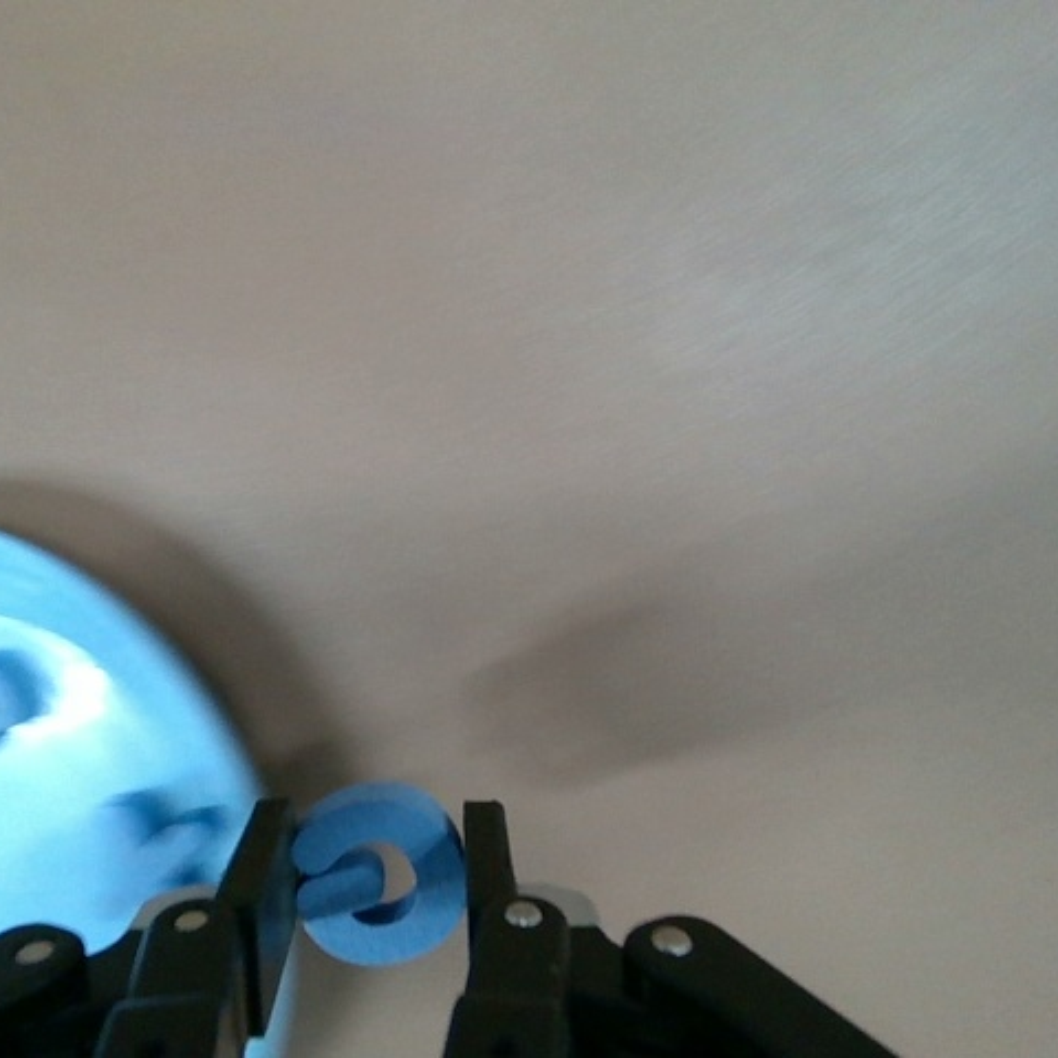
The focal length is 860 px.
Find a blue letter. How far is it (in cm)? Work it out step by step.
Location: (371, 878)
Endpoints: (372, 783), (387, 963)
Size in the image = √((387 − 372)² + (963 − 783)²) = 181 px
Actual size ≈ 3.3 cm
Depth = focal length × actual size / size in the image = 860 × 3.3 / 181 = 15.7 cm
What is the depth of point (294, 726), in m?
0.211
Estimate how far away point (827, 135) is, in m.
0.179
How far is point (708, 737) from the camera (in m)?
0.195
